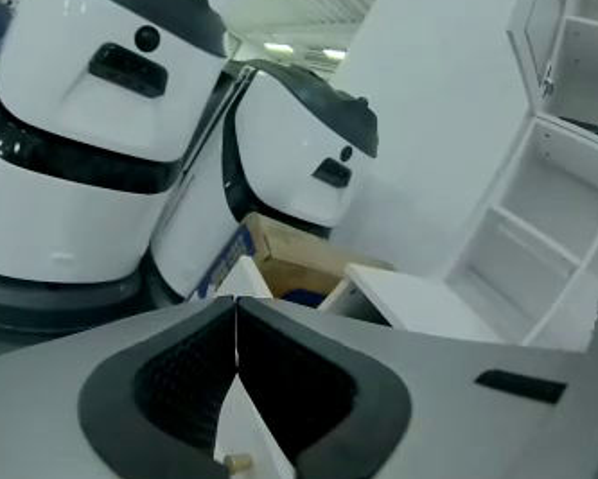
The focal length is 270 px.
Question: Compared with the surface at (x=381, y=92), is the surface at (x=140, y=262) closer to the camera?
A) Yes B) No
Answer: A)

Question: Distance from camera to the surface at (x=0, y=70): does it exceed 20 centimeters?
A) No B) Yes
Answer: B)

Question: How far away from the viewer does the surface at (x=128, y=261) sit?
A) 117.2 centimeters B) 72.1 centimeters
Answer: B)

Question: what depth is the surface at (x=473, y=74) at
A) 89.1 centimeters B) 182.4 centimeters
Answer: A)

Question: Depth reading at the surface at (x=101, y=250)?
A) 33.4 centimeters B) 60.4 centimeters
Answer: B)

Question: What distance separates the surface at (x=33, y=58) from the camera?
A) 13.3 centimeters B) 25.3 centimeters
Answer: B)

Question: I need the actual distance from the surface at (x=0, y=70) to the surface at (x=33, y=58), not the on-screen one.
A) 4.5 centimeters B) 8.7 centimeters C) 32.4 centimeters D) 16.8 centimeters
Answer: B)

